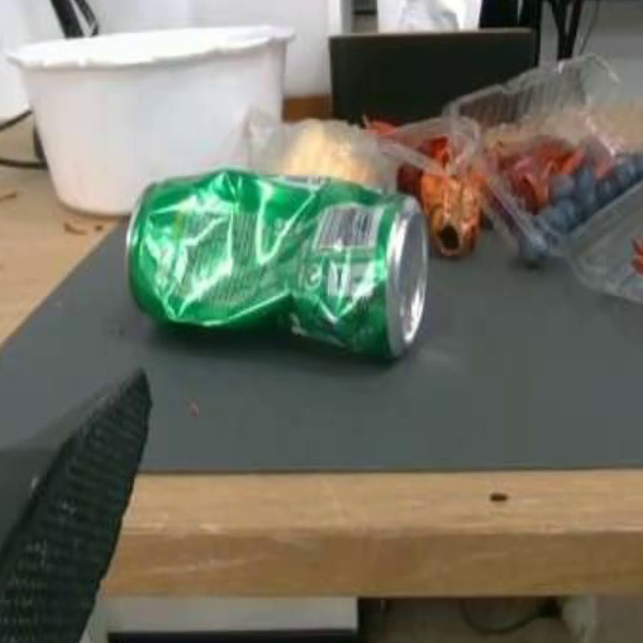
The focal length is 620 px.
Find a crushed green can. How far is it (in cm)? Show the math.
Location: (282, 260)
Endpoints: (128, 233), (427, 282)
Apparent size = sqrt((427 - 128)^2 + (282 - 233)^2) = 303 px
True size: about 14.5 cm
Distance = focal length * true size / apparent size = 620 * 14.5 / 303 = 29.7 cm
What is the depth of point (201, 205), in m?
0.303
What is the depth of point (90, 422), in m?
0.095
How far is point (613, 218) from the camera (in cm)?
36.9
